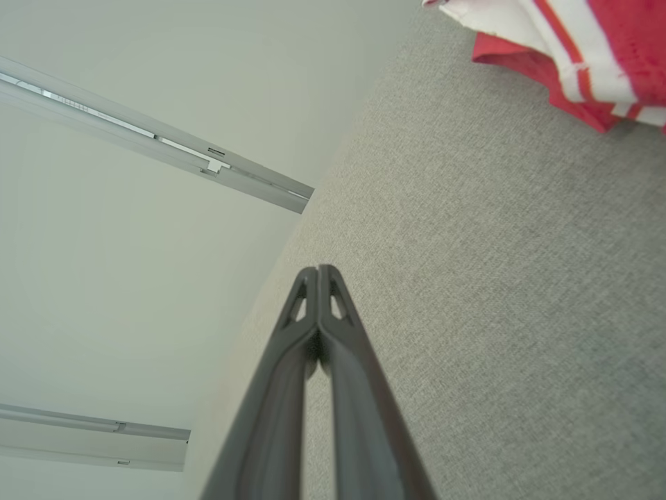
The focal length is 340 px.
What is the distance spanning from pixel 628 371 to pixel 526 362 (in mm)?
36

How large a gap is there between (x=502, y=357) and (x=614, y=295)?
52 mm

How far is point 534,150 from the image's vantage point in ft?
0.595

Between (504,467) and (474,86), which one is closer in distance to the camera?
(504,467)

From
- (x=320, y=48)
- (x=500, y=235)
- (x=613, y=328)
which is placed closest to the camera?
(x=613, y=328)

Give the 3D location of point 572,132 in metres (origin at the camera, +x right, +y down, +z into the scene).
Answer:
(0.112, -0.055, 0.167)

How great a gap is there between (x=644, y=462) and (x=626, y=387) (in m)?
0.023

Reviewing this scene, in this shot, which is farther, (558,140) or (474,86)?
(474,86)

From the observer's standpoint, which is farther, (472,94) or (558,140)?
(472,94)

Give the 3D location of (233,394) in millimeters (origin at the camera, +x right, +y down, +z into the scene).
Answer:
(-144, 209, 491)

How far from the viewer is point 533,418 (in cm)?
14.6

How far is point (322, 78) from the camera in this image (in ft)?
2.206

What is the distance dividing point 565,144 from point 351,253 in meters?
0.176

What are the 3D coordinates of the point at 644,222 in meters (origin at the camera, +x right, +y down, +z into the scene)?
(0.116, -0.010, 0.133)

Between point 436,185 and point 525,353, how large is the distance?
0.400 feet

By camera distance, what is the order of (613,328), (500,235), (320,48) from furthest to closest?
(320,48) → (500,235) → (613,328)

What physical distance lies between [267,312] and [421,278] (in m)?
0.301

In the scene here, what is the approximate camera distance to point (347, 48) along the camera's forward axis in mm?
654

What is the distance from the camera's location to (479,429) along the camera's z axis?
0.163 meters

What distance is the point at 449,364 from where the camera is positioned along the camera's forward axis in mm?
185

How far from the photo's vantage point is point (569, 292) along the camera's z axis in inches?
5.83

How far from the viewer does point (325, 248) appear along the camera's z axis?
36.3cm

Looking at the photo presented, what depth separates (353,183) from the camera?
0.359m
